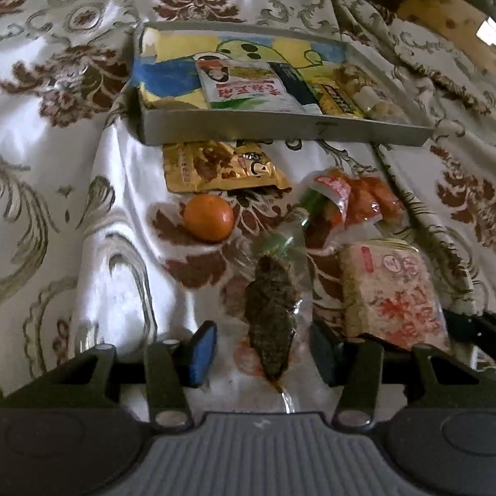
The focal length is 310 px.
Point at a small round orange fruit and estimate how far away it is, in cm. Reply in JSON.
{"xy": [208, 217], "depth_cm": 20.1}
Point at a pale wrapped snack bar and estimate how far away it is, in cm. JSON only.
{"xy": [369, 94], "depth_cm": 34.9}
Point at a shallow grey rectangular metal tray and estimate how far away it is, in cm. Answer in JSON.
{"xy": [281, 131], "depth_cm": 27.7}
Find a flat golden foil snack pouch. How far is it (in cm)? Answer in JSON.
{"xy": [222, 167], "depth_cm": 24.3}
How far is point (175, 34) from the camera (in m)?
0.35
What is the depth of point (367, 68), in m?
0.42
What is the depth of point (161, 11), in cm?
37.1
